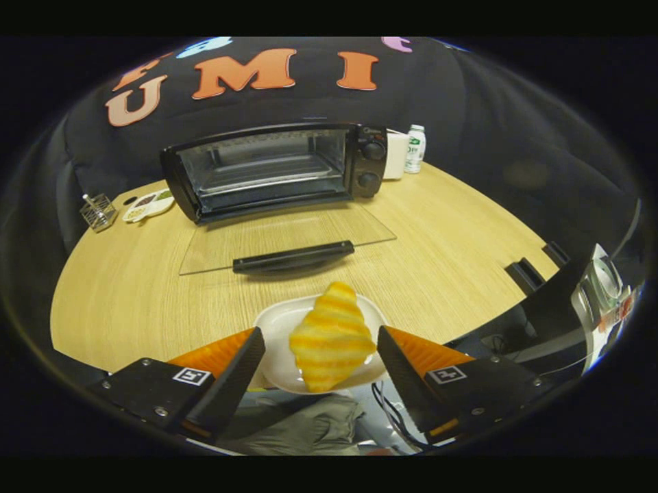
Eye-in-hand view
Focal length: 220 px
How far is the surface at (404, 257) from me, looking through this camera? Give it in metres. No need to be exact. 0.34 metres
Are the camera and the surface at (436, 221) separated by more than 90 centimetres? no
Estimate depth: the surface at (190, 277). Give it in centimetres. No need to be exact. 30 centimetres
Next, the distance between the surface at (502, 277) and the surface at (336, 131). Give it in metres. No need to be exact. 0.41 metres
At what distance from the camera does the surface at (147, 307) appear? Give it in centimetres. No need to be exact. 25 centimetres
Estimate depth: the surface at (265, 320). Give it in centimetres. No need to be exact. 25 centimetres
